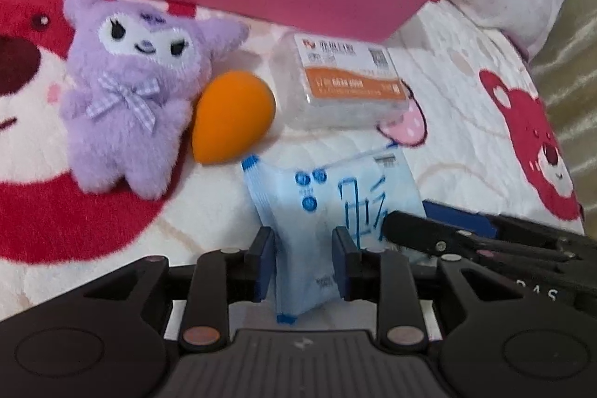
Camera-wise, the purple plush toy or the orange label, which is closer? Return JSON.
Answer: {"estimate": "purple plush toy"}
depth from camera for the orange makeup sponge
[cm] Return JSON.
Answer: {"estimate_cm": 18.0}
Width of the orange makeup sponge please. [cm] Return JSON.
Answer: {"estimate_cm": 4.4}
